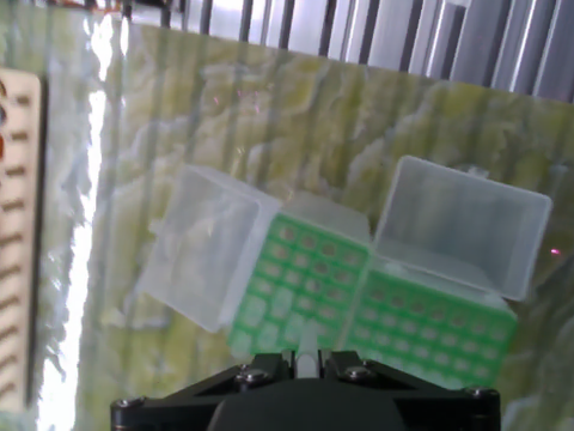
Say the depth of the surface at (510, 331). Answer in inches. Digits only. 16
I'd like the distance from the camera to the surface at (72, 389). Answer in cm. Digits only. 65
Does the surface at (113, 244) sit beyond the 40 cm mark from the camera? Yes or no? Yes
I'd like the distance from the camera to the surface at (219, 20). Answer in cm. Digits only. 53
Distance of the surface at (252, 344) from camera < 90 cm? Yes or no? Yes
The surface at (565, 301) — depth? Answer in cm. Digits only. 54
